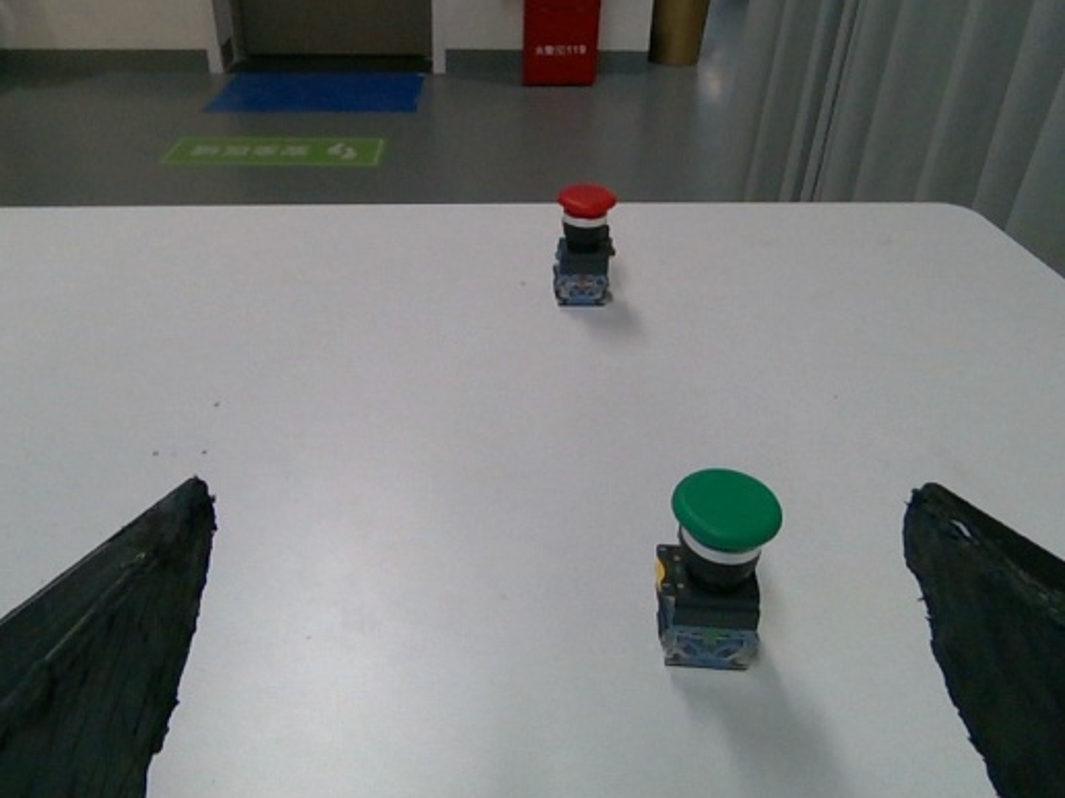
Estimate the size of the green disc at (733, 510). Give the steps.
Real size: about 3.5 cm
Endpoints: (673, 510), (781, 510)
Size in the image = 781 - 673 = 108 px
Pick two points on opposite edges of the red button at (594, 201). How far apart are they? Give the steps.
Real size: about 3.6 cm
Endpoints: (558, 201), (616, 201)
Size in the image = 616 - 558 = 58 px
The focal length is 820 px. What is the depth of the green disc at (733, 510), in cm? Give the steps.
Depth = focal length * real size / size in the image = 820 * 3.5 / 108 = 26.6 cm
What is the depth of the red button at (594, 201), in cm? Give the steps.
Depth = focal length * real size / size in the image = 820 * 3.6 / 58 = 50.9 cm
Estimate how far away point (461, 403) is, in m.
0.460
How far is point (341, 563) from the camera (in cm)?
35.9
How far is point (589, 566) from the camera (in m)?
0.358
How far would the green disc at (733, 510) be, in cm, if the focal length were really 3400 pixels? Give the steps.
Depth = focal length * real size / size in the image = 3400 * 3.5 / 108 = 110.2 cm
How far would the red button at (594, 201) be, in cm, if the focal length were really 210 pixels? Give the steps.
Depth = focal length * real size / size in the image = 210 * 3.6 / 58 = 13.0 cm
